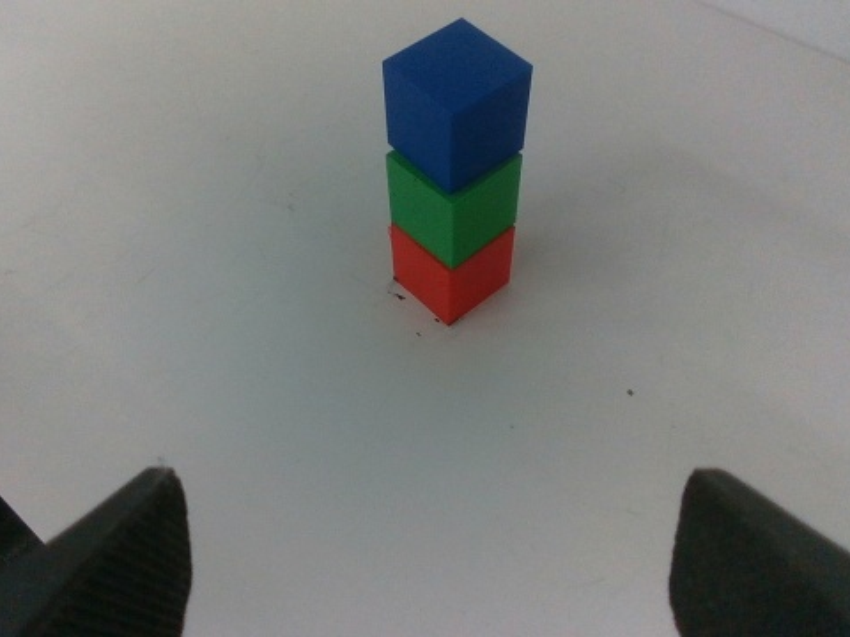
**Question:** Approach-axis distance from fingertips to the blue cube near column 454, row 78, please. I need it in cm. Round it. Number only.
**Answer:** 27

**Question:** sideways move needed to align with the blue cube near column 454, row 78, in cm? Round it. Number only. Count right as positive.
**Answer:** 2

